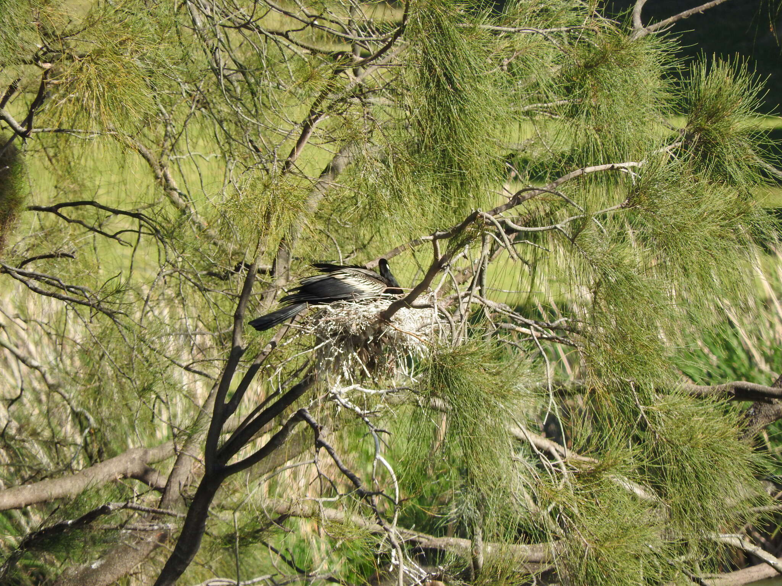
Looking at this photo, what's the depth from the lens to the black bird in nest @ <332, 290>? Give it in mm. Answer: The camera is 3743 mm from the black bird in nest @ <332, 290>.
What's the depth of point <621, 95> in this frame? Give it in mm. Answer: That's 3643 mm.
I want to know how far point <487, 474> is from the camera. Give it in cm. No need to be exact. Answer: 285 cm.
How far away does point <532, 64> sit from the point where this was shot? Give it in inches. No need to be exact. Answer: Approximately 150 in.
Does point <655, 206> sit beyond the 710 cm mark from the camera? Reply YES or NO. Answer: NO
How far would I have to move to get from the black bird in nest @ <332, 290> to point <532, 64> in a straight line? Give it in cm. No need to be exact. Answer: ~111 cm
